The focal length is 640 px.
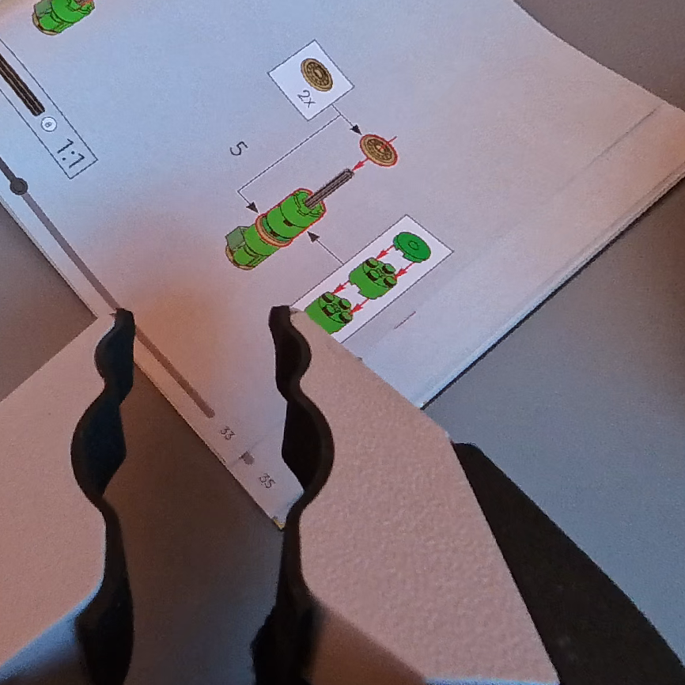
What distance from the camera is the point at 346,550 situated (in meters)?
0.078

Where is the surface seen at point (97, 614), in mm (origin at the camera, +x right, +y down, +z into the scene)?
(-28, 30, 65)

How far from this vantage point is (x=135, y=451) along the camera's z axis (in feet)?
0.525

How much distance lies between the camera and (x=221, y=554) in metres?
0.151

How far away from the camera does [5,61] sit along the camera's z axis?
0.614 ft

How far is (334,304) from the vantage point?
184 mm

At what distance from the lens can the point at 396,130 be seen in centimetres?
21.2

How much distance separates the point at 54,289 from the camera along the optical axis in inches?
7.05

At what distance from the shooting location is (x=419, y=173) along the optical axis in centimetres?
20.6

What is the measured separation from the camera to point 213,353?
0.174 metres
